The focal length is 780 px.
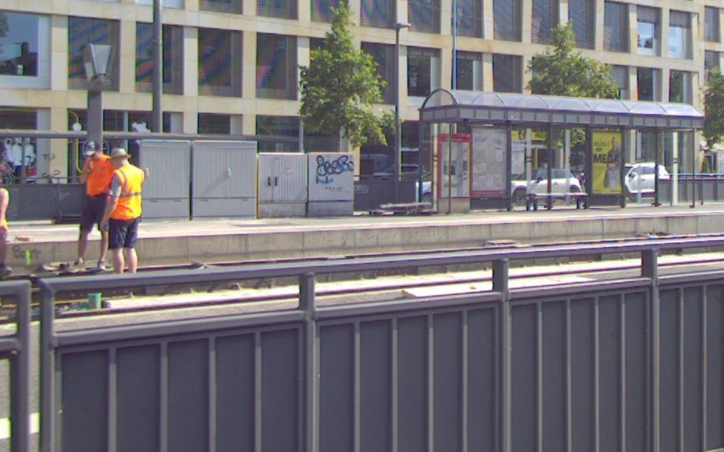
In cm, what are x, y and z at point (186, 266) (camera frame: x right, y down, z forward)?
(-261, 56, 1199)

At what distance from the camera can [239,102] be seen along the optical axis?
118 feet

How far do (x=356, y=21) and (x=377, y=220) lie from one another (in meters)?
25.7

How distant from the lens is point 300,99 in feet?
101

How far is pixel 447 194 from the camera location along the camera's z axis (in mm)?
19692

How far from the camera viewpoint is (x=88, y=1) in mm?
32756

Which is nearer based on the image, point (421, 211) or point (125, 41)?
point (421, 211)

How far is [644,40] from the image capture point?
1867 inches

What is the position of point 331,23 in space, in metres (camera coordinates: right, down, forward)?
(-1.23, -7.77, 30.73)

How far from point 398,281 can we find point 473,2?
34.4 metres

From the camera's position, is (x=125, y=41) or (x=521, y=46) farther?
(x=521, y=46)

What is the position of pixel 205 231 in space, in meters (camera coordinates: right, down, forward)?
(-2.56, 0.07, 13.12)

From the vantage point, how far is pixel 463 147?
1971 centimetres

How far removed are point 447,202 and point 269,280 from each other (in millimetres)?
9614

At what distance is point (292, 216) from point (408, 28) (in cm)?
2641

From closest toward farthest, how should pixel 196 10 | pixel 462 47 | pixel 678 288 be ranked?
pixel 678 288, pixel 196 10, pixel 462 47

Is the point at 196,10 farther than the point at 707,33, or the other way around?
the point at 707,33

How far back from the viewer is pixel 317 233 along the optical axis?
551 inches

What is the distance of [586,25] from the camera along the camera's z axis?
149 ft

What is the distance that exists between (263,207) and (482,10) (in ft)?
90.0

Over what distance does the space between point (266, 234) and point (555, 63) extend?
83.9ft

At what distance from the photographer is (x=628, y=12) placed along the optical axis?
46492 millimetres

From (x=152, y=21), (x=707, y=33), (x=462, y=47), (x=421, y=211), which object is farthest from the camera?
(x=707, y=33)
